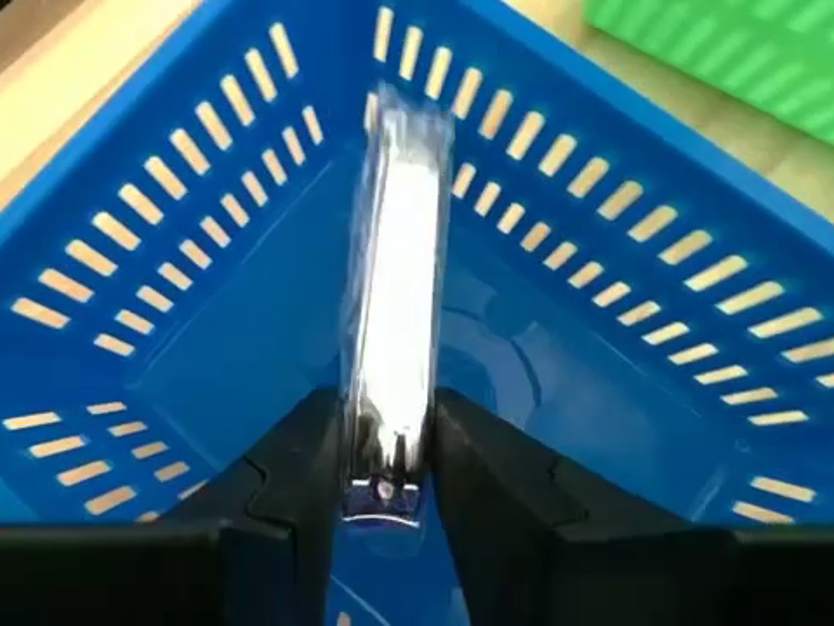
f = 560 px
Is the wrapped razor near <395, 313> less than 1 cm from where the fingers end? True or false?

false

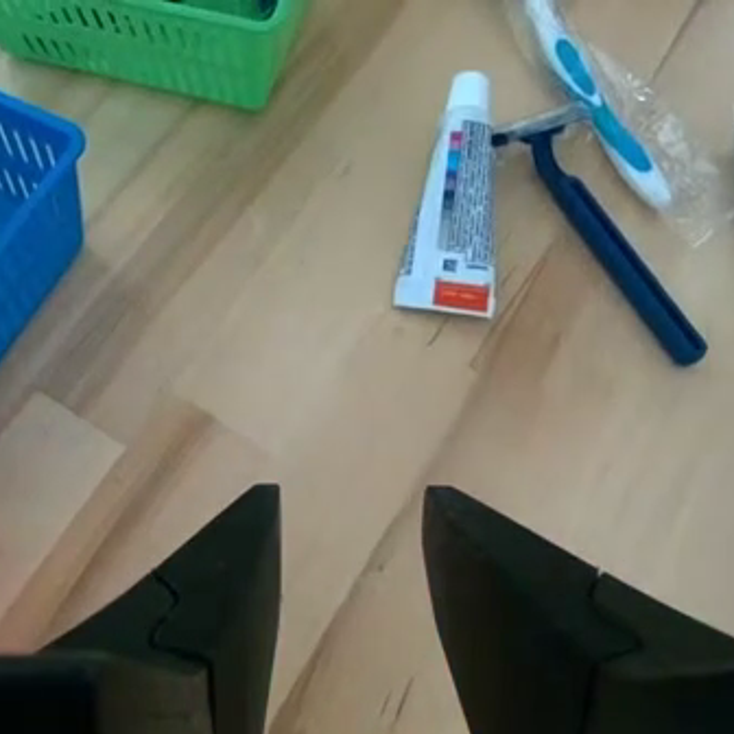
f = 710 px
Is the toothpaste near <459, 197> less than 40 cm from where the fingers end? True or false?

true

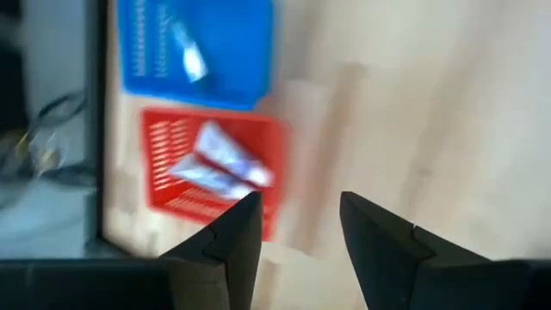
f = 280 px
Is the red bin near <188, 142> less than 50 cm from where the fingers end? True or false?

true

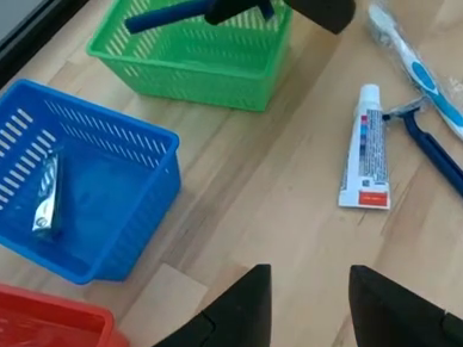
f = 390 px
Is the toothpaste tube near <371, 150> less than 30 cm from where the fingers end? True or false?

true

